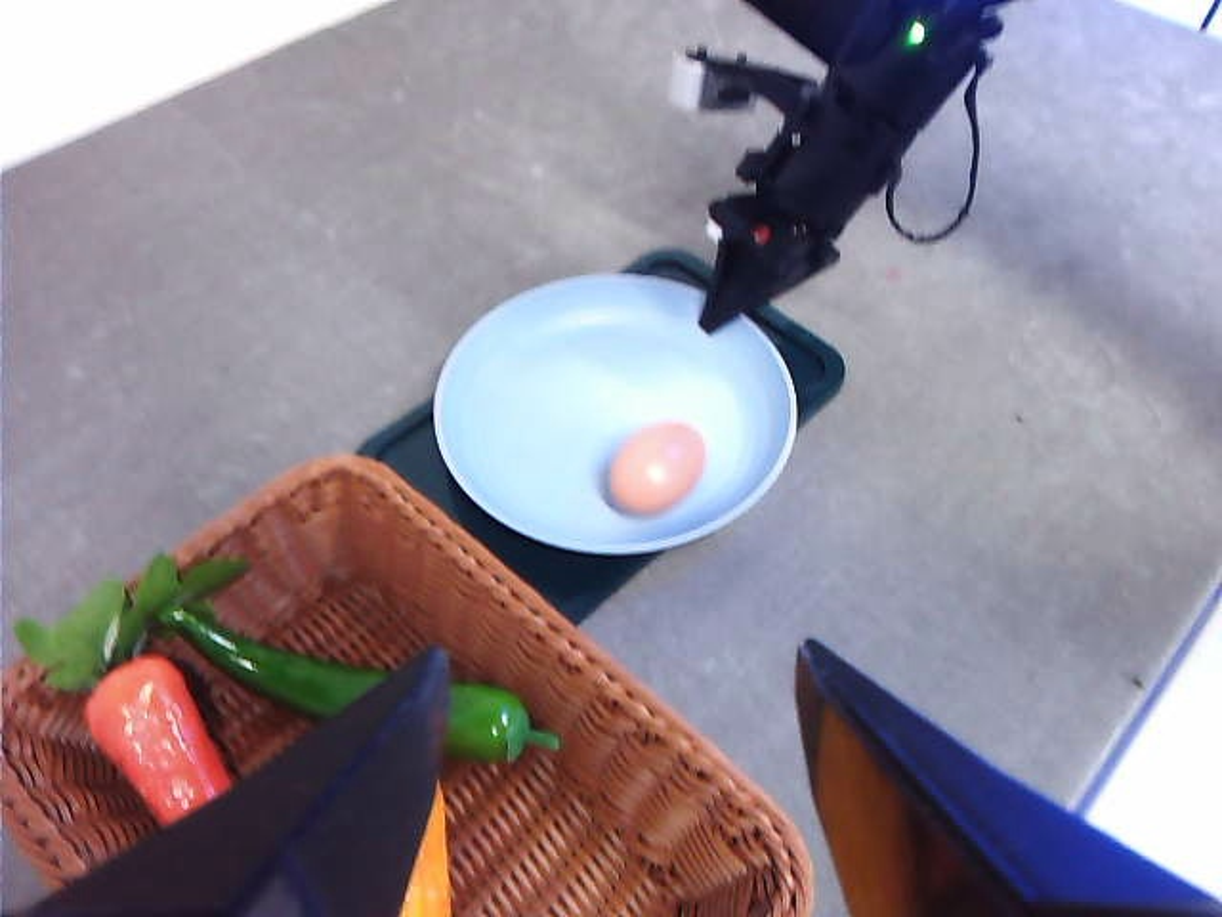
From the camera's view, to catch the egg near (655, 472) before it topples sideways into the carrot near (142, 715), put the support on its right or left side?
Answer:
left
Pushing the long green pepper near (489, 721) away from the carrot: left or right, camera view?
Answer:
right
